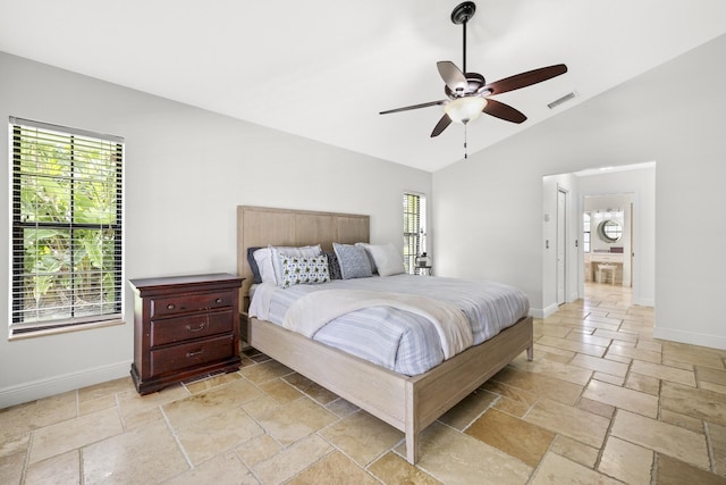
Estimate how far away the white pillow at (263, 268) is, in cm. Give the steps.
Endpoints: (262, 248), (266, 284)
True span ≈ 37.9 cm
Span in pixels = √((266 − 262)² + (284 − 248)²) = 36 px
Focal length ≈ 320 px
Depth = focal length × true span ÷ span in pixels = 320 × 37.9 ÷ 36 = 336.9 cm
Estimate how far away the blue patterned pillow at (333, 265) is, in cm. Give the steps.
Endpoints: (329, 251), (336, 279)
True span ≈ 34.6 cm
Span in pixels = √((336 − 329)² + (279 − 251)²) = 29 px
Depth = focal length × true span ÷ span in pixels = 320 × 34.6 ÷ 29 = 381.8 cm
